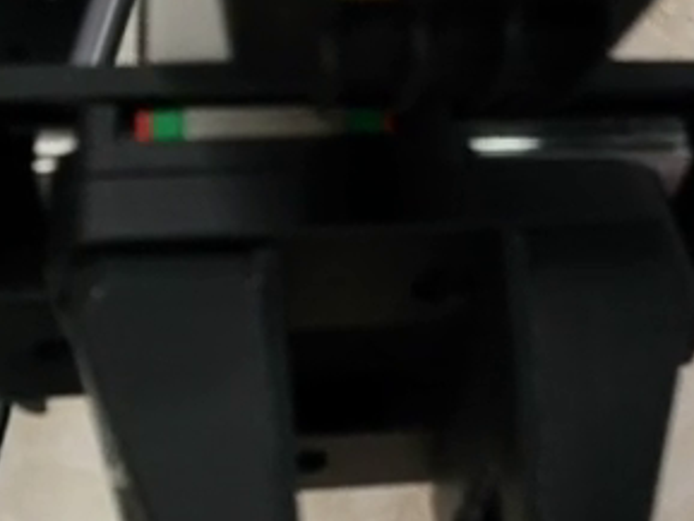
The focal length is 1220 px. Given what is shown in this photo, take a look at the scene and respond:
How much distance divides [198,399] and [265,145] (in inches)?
1.21

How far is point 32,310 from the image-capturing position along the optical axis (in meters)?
0.147

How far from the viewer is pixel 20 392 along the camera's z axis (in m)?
0.164

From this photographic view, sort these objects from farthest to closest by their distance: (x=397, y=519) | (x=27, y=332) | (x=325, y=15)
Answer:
(x=397, y=519), (x=27, y=332), (x=325, y=15)

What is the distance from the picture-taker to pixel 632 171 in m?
0.139

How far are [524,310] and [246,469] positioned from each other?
0.033 m

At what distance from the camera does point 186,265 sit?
123 mm

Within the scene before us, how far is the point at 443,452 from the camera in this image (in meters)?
0.167

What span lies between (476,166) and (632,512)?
0.138 ft

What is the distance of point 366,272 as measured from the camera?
0.438ft

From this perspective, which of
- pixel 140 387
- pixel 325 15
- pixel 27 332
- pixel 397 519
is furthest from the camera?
pixel 397 519

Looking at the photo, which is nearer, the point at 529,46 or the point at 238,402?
the point at 529,46

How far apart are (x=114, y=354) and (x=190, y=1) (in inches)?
1.61

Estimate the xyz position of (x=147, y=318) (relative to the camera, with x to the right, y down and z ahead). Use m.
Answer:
(-0.020, 0.006, 0.121)

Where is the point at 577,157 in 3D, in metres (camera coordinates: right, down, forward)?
(0.027, -0.012, 0.142)

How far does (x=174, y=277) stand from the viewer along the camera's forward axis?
0.122 meters

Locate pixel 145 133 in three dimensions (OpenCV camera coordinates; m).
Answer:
(-0.022, -0.014, 0.134)

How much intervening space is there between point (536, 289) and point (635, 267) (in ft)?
0.038

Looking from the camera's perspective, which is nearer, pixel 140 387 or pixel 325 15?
pixel 325 15

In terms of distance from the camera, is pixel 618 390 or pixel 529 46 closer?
pixel 529 46

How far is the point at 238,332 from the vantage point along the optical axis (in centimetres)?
12.1

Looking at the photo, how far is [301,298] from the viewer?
0.446 ft

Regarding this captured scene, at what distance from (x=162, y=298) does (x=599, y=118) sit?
0.197ft
